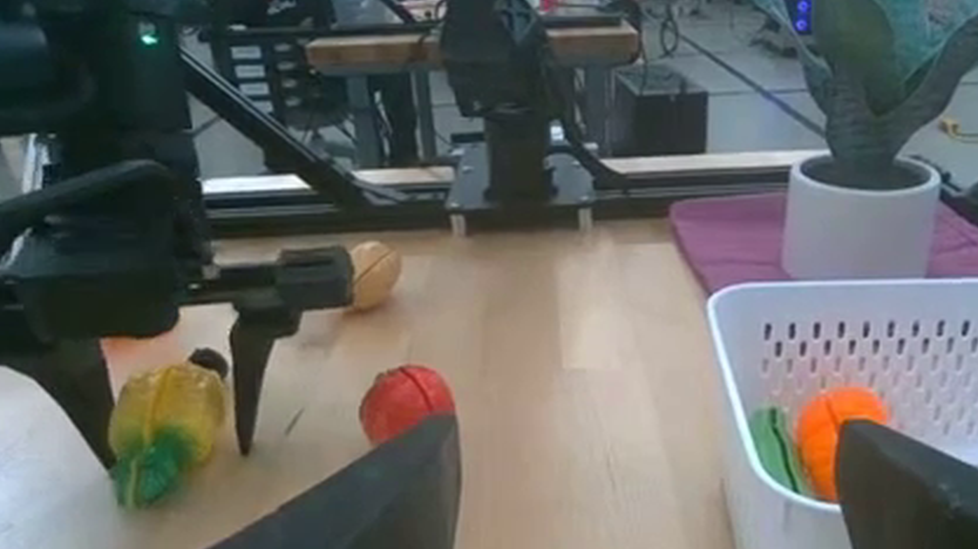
hand lateral shift for the pineapple @ x=167, y=421 (centimetres; use signs: + is left): 21
approach-axis distance from the fingertips to the pineapple @ x=167, y=421 (centimetres): 22
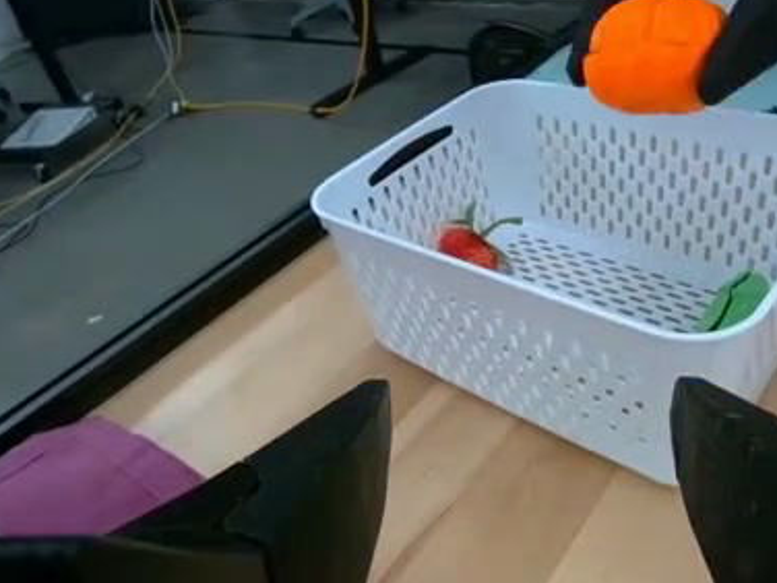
approach-axis distance from the fingertips to the strawberry @ x=470, y=242 (centimetres): 24
